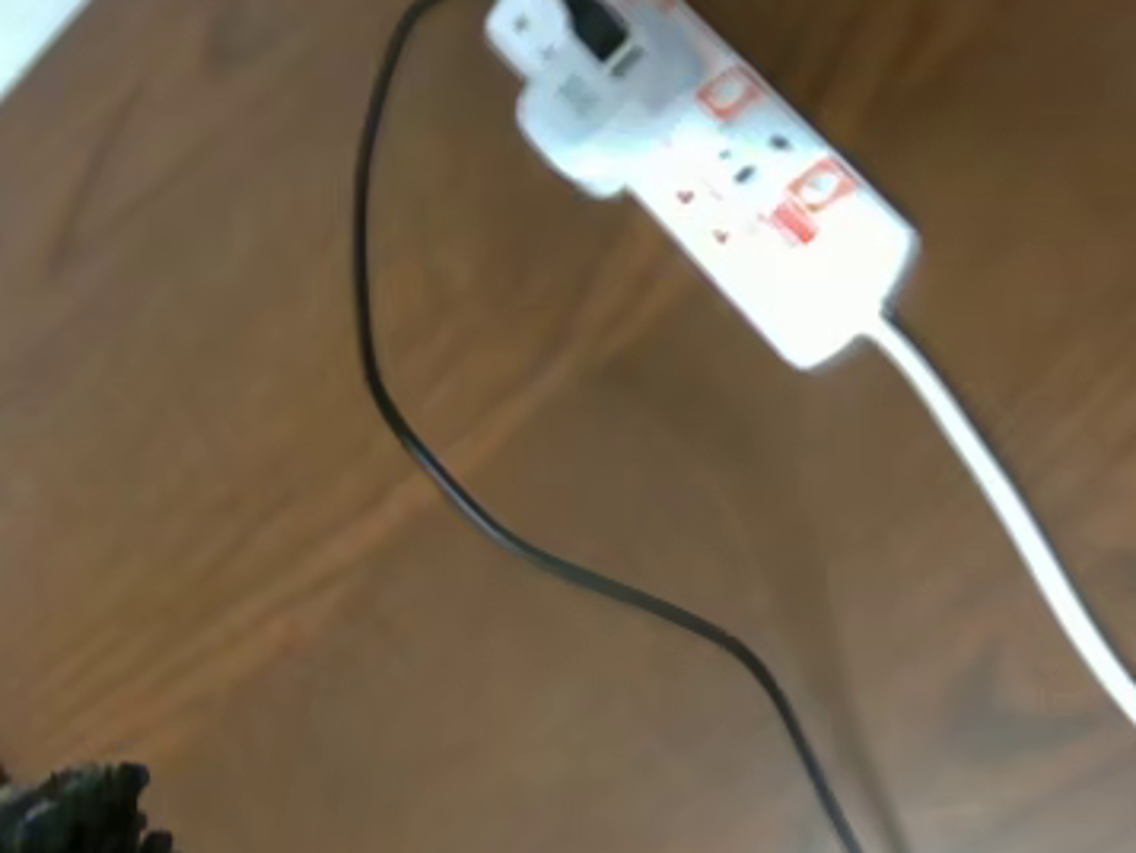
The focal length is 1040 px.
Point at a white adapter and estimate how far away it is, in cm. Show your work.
Position in the image: (657, 122)
Endpoints: (644, 205), (762, 84)
Apparent span = √((762 - 644)² + (205 - 84)²) = 169 px
Actual span ≈ 6.5 cm
Distance from the camera = focal length × actual span / apparent span = 1040 × 6.5 / 169 = 40.0 cm
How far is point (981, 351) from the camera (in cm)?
38.4
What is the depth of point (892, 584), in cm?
38.6
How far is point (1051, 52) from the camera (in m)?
0.39
